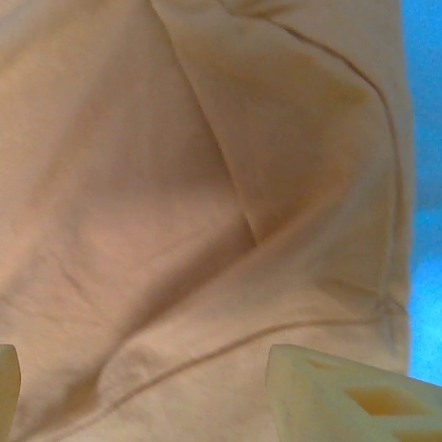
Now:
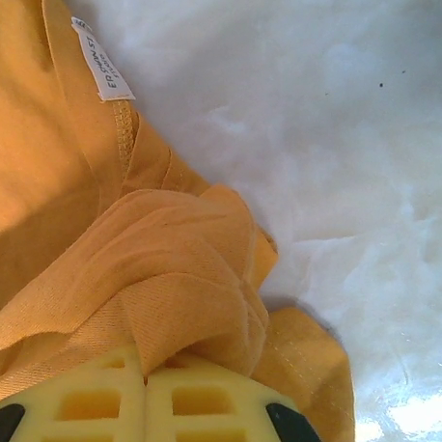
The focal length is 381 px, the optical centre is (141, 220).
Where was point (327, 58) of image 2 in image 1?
out of view
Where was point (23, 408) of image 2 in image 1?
on the gripper
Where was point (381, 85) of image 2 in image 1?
out of view
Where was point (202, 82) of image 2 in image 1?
out of view
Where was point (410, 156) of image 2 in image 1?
out of view
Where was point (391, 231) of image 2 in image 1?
out of view
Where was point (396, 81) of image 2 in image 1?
out of view
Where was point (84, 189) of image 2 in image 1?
out of view
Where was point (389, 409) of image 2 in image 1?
out of view
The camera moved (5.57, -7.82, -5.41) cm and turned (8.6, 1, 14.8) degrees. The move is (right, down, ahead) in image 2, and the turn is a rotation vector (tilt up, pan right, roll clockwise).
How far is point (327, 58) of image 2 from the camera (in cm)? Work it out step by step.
In image 1: out of view, so can't triangulate
Depth by eye ≈ 14.9 cm
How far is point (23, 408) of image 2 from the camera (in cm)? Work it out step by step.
In image 1: it moves with the camera, so can't triangulate
Depth by eye ≈ 6.2 cm
